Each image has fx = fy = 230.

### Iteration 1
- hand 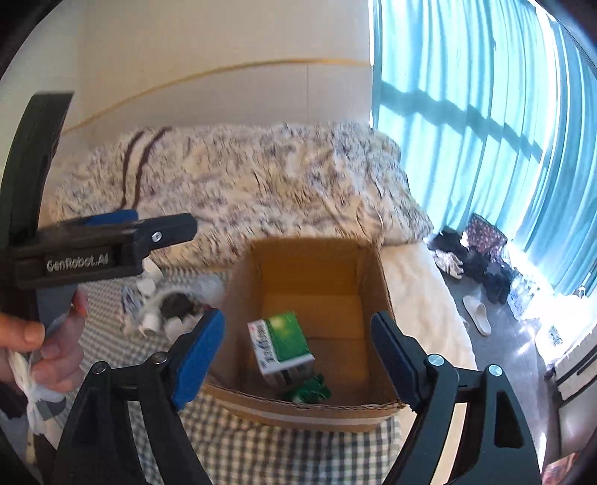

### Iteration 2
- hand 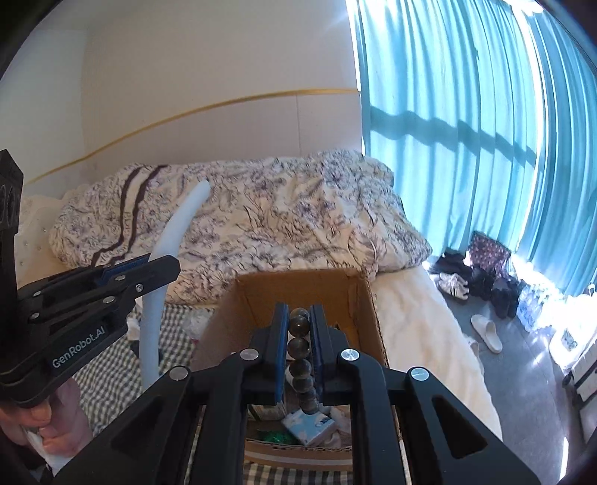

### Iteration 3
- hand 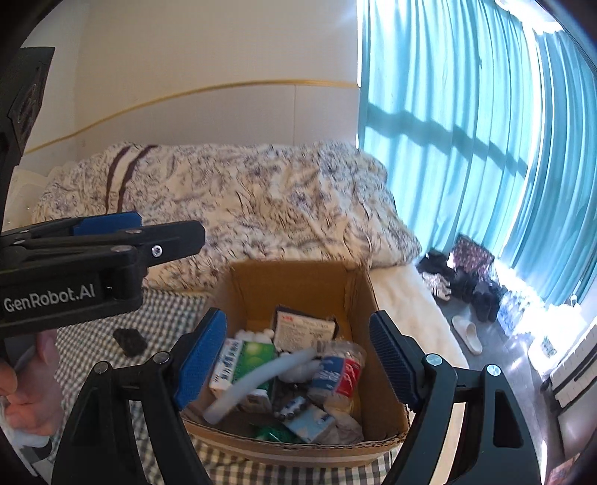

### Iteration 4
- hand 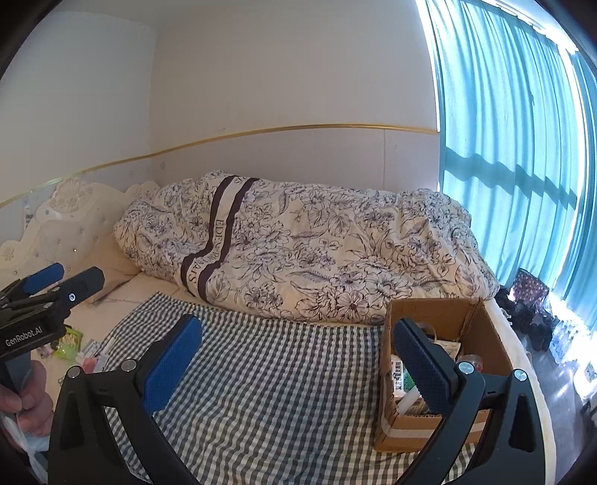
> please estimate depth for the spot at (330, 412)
About 36.5cm from the camera.
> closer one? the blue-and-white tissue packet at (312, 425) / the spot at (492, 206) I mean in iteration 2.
The blue-and-white tissue packet at (312, 425) is nearer.
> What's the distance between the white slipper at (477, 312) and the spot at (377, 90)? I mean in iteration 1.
Straight line: 135.7cm.
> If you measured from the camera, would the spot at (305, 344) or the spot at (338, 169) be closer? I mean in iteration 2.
Should be the spot at (305, 344).
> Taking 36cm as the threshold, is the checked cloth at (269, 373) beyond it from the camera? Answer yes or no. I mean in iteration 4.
yes
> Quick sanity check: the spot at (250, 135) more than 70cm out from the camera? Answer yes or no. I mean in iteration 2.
yes
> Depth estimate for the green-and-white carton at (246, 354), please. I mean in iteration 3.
Maybe 29.7cm.
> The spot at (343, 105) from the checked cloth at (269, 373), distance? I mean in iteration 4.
Roughly 128.4cm in a straight line.
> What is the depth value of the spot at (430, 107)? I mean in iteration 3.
The depth is 98.7cm.
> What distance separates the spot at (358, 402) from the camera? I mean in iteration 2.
The spot at (358, 402) sits about 5.6cm away.
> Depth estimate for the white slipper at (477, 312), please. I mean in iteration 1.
100.3cm, roughly.
